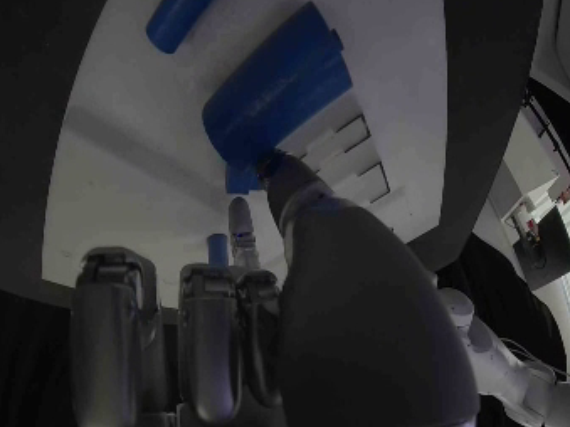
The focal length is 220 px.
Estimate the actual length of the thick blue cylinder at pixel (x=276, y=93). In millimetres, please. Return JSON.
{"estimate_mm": 62}
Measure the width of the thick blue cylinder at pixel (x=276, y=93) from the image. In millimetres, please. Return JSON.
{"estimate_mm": 31}
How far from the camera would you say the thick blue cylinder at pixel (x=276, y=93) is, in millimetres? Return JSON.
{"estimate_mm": 80}
